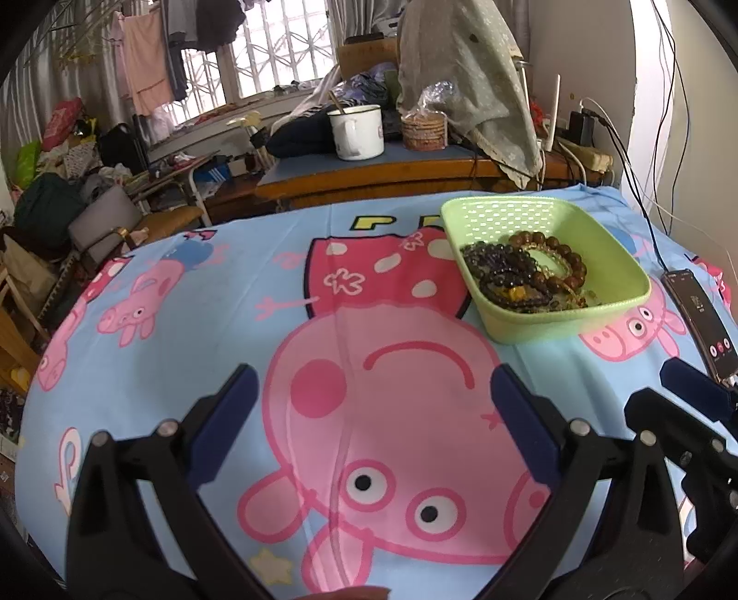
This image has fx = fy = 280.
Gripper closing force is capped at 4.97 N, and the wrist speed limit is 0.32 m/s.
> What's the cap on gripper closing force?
4.97 N
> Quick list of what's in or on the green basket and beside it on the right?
beaded strings in the basket, a phone beside it
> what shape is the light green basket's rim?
rectangular with rounded corners
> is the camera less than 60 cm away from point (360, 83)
No.
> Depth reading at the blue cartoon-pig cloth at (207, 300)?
27.8 cm.
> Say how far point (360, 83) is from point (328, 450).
108.4 cm.
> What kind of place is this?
A cluttered room in a home, with laundry hanging near a barred window.
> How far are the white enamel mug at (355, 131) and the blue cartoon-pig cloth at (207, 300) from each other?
32.0 cm.
